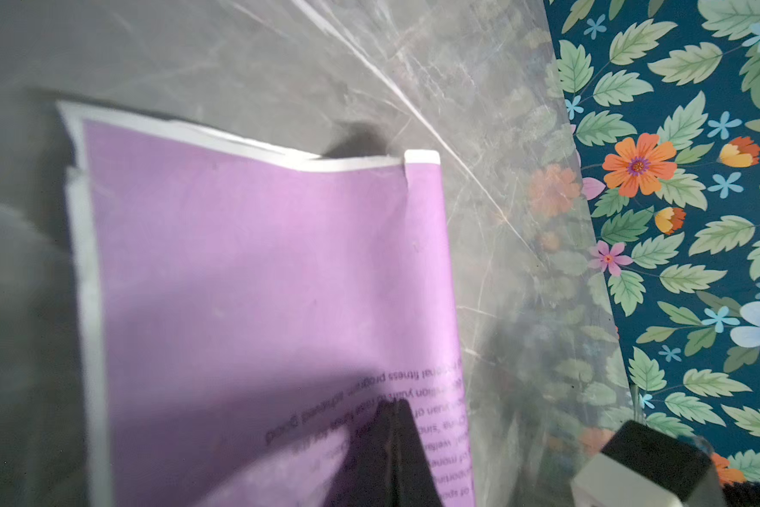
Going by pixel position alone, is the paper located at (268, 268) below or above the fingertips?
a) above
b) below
a) above
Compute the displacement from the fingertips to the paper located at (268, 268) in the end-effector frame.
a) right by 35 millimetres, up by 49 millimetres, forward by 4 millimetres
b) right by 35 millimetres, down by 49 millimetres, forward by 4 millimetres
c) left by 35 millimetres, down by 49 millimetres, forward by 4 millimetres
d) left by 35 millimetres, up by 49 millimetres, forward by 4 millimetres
d) left by 35 millimetres, up by 49 millimetres, forward by 4 millimetres
